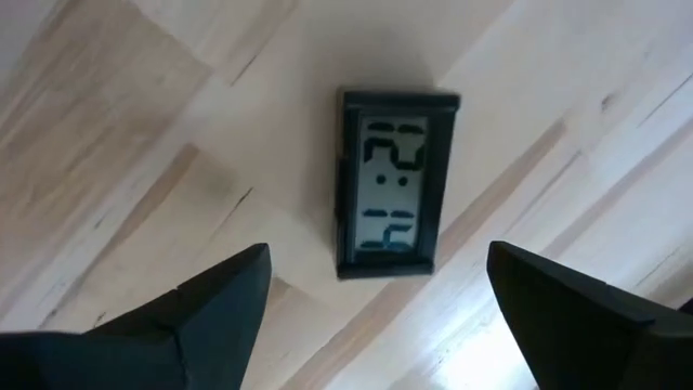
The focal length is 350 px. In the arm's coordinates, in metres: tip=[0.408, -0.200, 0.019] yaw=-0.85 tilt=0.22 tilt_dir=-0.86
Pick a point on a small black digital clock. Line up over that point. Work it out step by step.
Small black digital clock: pixel (392, 185)
Spot straight below the gripper: (381, 243)
Offset right in the picture ≈ 0.003 m
Offset up in the picture ≈ 0.020 m
Picture right, in the arm's axes = (cos(yaw), sin(yaw)) = (cos(-0.85), sin(-0.85)) = (0.660, -0.751)
Picture up, in the arm's axes = (-sin(yaw), cos(yaw)) = (0.751, 0.660)
Move = offset right × picture right + offset up × picture up = 0.003 × (0.660, -0.751) + 0.020 × (0.751, 0.660) = (0.017, 0.011) m
Goal = tip + move = (0.408, -0.200) + (0.017, 0.011) = (0.425, -0.189) m
Length of the move = √(0.017² + 0.011²) = 0.02025 m
Already lined up (within 0.02 m)? 0.02025 ≥ 0.02, so no
